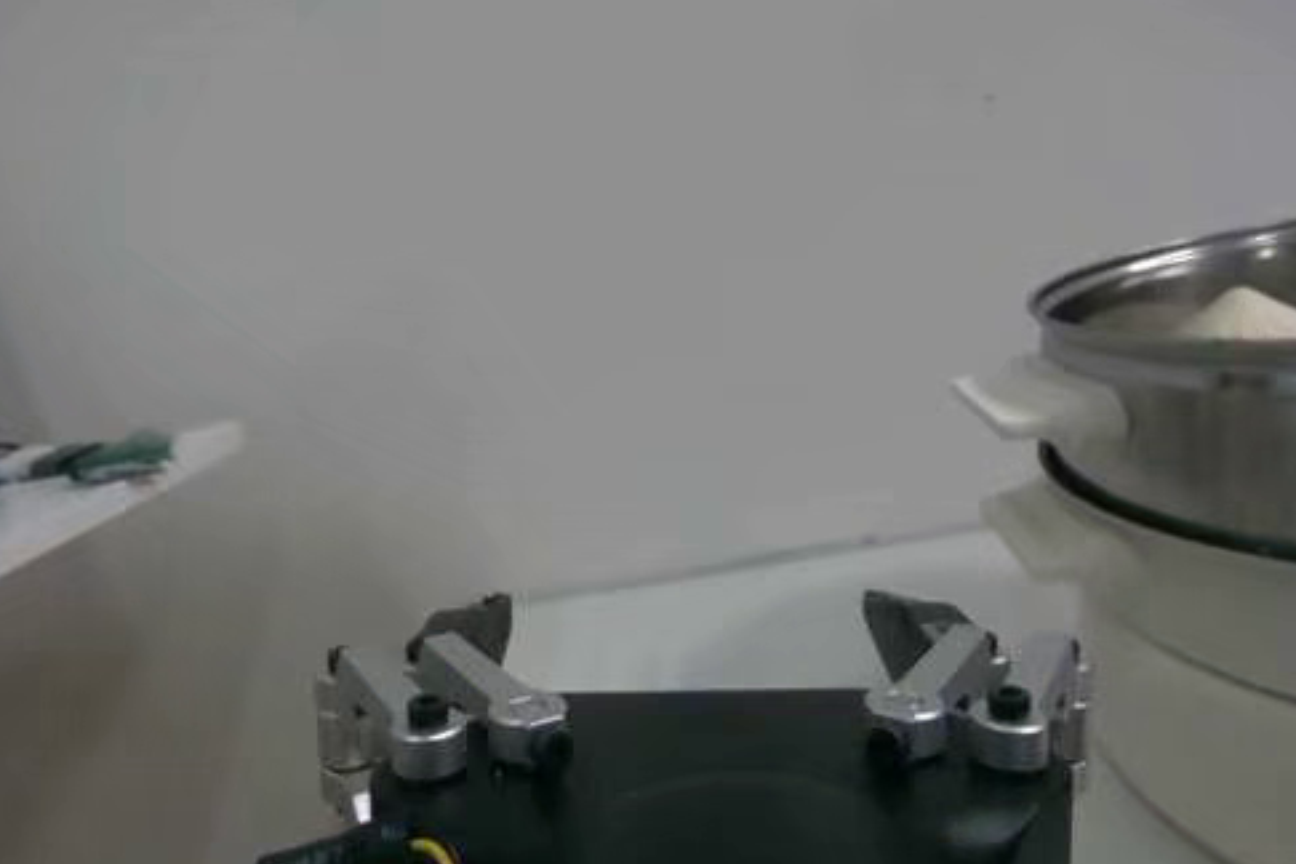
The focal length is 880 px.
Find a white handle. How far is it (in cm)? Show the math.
Location: (1030, 398)
Edges: (961, 398), (1118, 398)
Size in pixels = 1118 − 961 = 157 px
True size ≈ 6.3 cm
Depth = focal length × true size / size in pixels = 880 × 6.3 / 157 = 35.3 cm
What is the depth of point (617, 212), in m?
0.65
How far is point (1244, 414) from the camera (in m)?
0.27
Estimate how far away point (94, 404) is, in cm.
71.3
